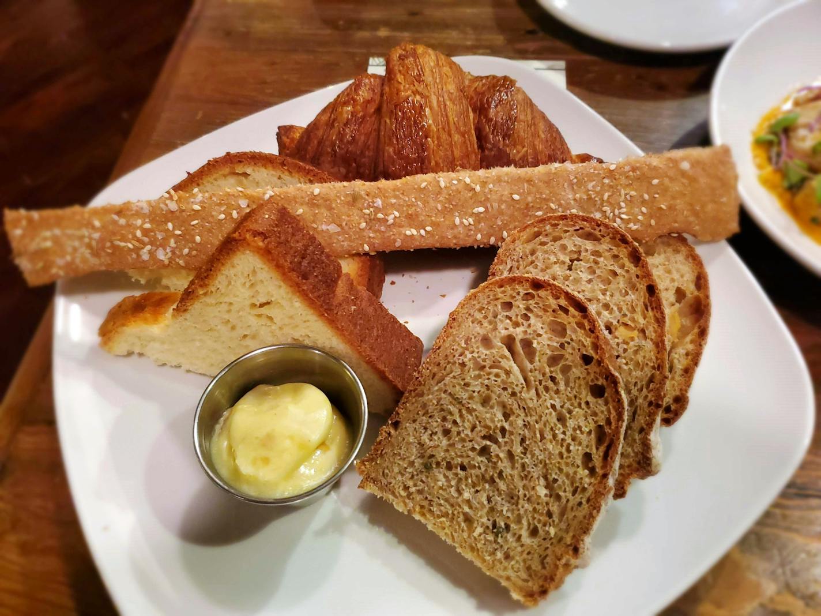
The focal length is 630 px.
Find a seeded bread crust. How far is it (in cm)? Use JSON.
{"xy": [413, 201], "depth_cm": 24.8}
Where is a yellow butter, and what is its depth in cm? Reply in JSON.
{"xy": [280, 440], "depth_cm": 19.5}
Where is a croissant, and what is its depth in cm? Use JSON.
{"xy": [424, 124], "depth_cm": 25.3}
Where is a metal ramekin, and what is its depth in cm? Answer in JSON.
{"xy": [281, 374], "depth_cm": 23.0}
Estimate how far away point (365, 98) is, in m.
0.267
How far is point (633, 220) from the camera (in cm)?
25.1
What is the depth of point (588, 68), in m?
0.367
